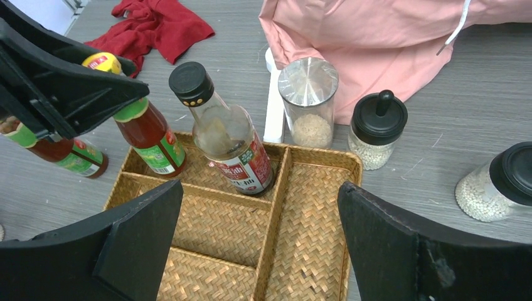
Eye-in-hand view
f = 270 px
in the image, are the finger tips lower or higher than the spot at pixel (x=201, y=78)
lower
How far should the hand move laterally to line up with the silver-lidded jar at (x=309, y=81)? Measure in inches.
right 2.2
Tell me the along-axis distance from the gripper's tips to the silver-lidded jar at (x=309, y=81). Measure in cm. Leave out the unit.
17.5
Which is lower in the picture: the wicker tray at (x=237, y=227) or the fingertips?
the wicker tray at (x=237, y=227)
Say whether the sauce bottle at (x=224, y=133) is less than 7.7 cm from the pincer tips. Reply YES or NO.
NO
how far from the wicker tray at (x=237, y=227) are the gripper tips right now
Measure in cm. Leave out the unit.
27.6
